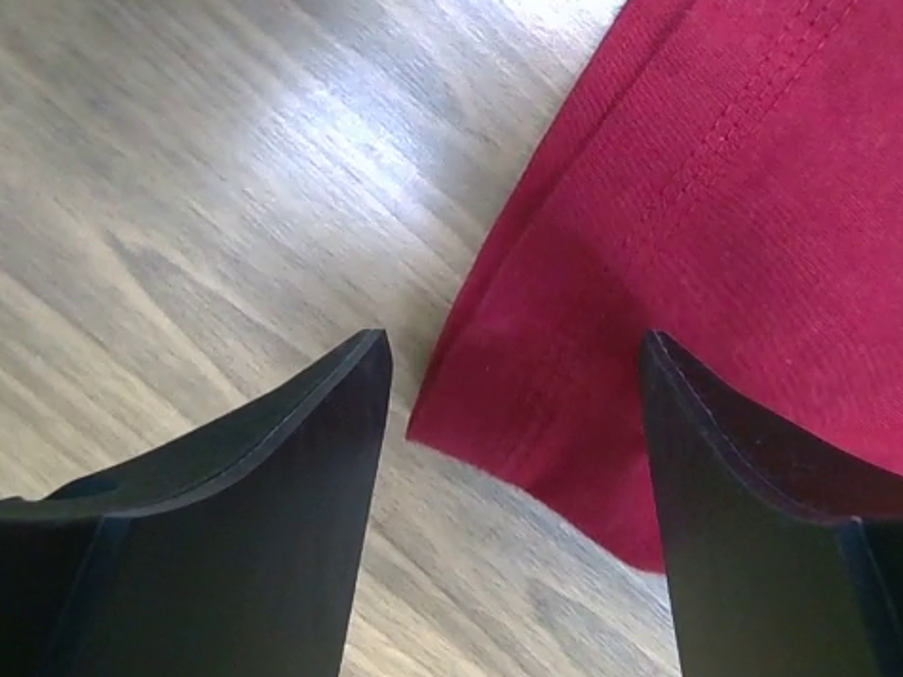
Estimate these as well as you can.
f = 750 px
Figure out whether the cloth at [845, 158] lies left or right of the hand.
Right.

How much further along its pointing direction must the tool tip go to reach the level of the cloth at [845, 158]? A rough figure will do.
0.03 m from the fingertips.

